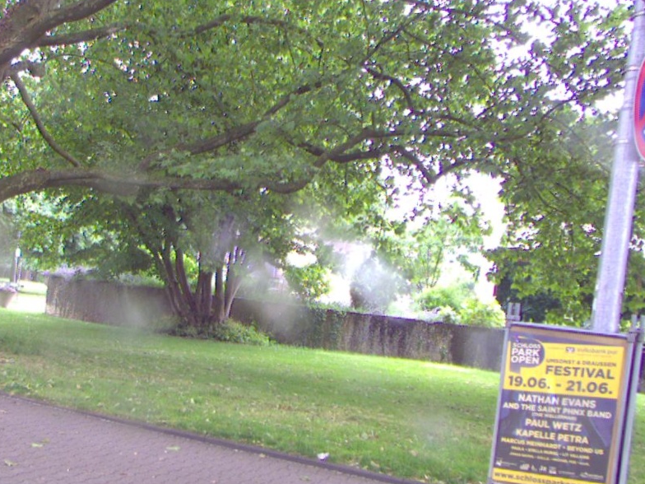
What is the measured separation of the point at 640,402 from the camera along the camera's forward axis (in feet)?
15.1

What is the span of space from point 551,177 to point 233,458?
9.23m

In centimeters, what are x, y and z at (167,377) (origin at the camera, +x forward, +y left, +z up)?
(1243, 242, -203)

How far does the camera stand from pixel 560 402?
15.6 ft

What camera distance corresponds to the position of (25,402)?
8.78 meters

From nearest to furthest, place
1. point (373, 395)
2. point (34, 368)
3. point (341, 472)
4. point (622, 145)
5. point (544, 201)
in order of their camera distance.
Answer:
point (622, 145)
point (341, 472)
point (34, 368)
point (373, 395)
point (544, 201)

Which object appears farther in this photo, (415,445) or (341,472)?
(415,445)

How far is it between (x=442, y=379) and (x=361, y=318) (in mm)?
7815

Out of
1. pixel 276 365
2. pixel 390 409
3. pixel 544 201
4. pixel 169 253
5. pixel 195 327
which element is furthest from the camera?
pixel 195 327

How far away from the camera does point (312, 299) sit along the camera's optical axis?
92.6 ft

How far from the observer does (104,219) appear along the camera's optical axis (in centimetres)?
2700

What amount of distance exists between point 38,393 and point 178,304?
17457mm

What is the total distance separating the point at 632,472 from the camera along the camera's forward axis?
4.62m

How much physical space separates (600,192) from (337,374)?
594cm

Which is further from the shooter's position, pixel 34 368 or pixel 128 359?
pixel 128 359

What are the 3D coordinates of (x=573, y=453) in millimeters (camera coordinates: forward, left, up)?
(4721, -1351, -1124)

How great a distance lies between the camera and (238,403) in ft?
32.4

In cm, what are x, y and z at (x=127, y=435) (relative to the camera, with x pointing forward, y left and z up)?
(790, 196, -187)

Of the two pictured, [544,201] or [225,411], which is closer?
[225,411]

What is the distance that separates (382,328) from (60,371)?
16444 millimetres

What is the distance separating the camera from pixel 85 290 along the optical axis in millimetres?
28798

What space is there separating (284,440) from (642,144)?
4421mm

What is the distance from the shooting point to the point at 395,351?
26257 mm
